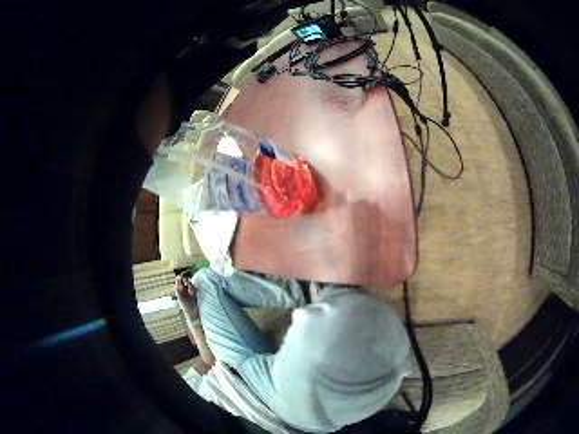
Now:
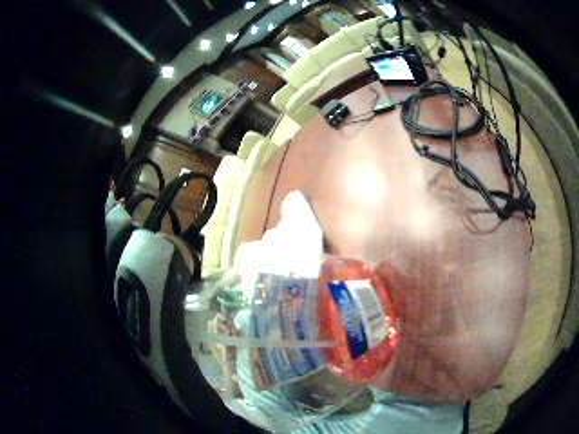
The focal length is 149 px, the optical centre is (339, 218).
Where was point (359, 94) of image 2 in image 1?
[287, 54]
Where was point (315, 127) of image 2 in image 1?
[249, 87]
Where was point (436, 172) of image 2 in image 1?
[320, 85]
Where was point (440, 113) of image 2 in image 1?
[337, 51]
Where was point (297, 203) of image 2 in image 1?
[231, 139]
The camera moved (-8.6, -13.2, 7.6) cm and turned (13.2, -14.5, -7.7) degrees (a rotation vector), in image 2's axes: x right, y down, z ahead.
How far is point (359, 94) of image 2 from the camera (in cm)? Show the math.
In image 1: (287, 54)
Lens distortion: too large to triangulate
Depth ≈ 36.3 cm
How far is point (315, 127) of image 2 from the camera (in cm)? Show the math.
In image 1: (249, 87)
Lens distortion: too large to triangulate
Depth ≈ 45.2 cm
